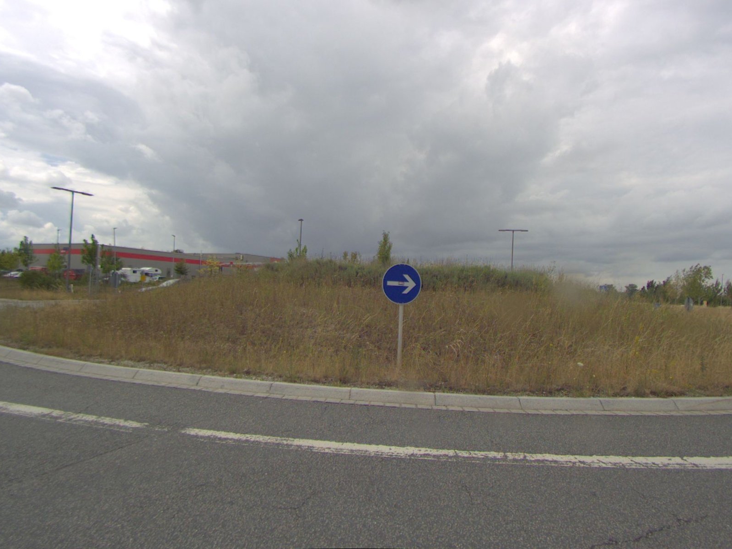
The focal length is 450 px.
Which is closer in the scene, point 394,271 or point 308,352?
point 394,271

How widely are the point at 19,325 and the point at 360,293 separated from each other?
744 centimetres

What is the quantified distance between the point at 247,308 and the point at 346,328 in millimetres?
3038

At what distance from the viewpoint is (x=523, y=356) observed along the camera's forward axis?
7.65 meters

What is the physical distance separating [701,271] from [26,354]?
221 feet

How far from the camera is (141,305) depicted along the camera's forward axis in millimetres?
11944

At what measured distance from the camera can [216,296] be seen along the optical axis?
38.5 ft

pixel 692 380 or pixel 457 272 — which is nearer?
pixel 692 380

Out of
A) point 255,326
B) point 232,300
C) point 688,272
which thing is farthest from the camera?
point 688,272

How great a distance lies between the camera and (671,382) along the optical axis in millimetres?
6360

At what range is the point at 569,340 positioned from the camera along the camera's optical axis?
8230mm

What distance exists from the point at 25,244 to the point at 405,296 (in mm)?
74641

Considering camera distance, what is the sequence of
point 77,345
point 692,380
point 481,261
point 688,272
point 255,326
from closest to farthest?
point 692,380 < point 77,345 < point 255,326 < point 481,261 < point 688,272

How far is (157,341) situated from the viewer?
25.0 feet

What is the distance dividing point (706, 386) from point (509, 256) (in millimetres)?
36131

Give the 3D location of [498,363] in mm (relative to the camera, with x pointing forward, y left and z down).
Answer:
(7109, -2086, 1349)

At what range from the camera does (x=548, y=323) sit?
28.3 ft

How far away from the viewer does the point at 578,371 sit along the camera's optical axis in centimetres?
641

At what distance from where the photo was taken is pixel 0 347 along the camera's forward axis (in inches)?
300

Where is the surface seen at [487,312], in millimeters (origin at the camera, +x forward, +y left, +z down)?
(10330, -2785, 843)

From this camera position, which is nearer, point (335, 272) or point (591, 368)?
point (591, 368)

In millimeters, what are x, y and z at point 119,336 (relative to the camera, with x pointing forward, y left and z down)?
(9201, 5099, 1233)

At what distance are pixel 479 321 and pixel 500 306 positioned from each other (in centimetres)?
131
